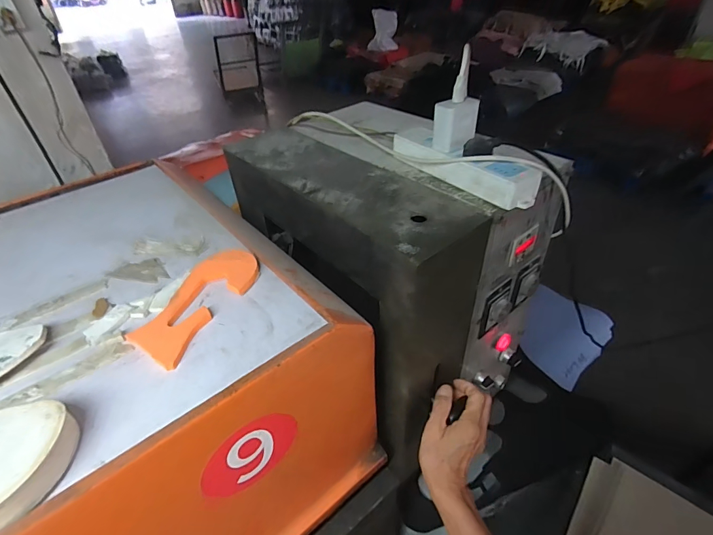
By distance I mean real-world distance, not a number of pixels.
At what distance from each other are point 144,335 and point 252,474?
0.583ft

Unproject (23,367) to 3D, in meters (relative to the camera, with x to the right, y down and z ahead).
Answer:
(-0.310, 0.093, 0.361)

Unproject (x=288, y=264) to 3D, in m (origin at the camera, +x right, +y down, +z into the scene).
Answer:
(-0.081, -0.004, 0.465)

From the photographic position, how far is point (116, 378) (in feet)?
1.16

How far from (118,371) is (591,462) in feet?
3.48

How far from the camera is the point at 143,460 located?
11.44 inches

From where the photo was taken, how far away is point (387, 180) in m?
0.48

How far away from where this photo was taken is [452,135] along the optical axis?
0.44 metres

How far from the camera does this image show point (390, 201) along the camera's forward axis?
437mm

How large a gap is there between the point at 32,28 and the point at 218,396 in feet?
3.80

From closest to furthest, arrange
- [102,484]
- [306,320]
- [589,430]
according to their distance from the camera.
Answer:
[102,484] → [306,320] → [589,430]

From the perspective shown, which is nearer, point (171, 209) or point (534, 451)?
point (171, 209)

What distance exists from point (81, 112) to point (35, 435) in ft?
3.73

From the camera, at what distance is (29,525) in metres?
0.25

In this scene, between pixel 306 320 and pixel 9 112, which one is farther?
pixel 9 112

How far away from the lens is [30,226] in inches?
22.27

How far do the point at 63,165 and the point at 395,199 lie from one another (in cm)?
116.1

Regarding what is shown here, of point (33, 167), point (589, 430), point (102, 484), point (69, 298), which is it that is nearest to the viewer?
point (102, 484)

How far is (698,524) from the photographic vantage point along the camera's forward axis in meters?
0.86

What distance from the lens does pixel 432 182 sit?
47.0cm

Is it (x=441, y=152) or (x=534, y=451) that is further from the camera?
(x=534, y=451)

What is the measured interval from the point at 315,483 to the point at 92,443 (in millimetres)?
282

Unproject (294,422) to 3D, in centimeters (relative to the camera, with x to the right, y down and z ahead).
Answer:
(-6.4, 16.1, 40.2)
